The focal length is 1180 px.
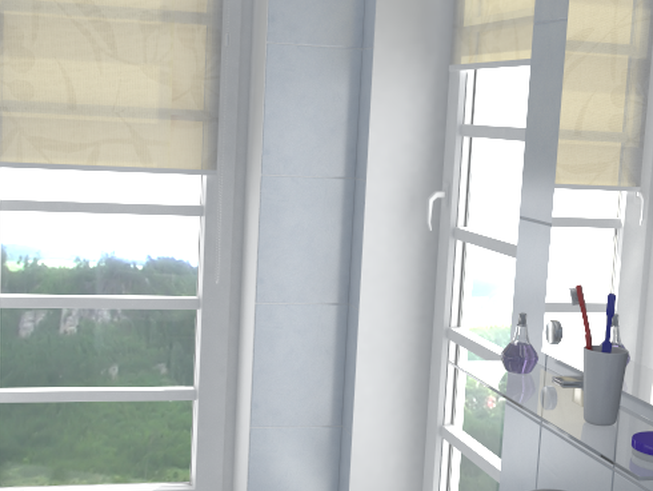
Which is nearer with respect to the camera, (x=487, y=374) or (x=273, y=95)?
(x=487, y=374)

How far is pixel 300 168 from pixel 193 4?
516 mm

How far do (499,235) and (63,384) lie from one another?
1.27m

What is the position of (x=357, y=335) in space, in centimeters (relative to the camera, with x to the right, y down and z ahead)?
(8, 23, 305)

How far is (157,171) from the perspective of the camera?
3.14 metres

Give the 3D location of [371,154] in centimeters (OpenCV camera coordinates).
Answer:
(11, -23, 300)

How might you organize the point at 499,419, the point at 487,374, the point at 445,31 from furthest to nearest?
the point at 445,31 → the point at 499,419 → the point at 487,374

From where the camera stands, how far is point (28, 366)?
3.15 metres

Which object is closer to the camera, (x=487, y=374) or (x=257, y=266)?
(x=487, y=374)

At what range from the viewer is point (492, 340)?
8.91 feet

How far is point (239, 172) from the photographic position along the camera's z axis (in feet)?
10.6

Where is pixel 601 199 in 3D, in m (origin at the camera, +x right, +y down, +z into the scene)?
(0.41, -0.07, 1.77)

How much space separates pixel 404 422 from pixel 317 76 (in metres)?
0.93

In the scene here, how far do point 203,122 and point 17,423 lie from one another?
0.95m

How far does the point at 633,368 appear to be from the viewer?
1.66m

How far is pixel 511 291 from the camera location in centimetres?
262

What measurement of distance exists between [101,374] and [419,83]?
1150 mm

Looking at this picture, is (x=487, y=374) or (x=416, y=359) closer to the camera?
(x=487, y=374)

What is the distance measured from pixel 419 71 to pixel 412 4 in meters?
0.17

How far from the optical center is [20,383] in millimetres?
3148

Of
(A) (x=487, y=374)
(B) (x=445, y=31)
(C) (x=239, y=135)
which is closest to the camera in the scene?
(A) (x=487, y=374)

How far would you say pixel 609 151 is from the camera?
175cm

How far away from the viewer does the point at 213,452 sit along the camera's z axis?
10.8 ft
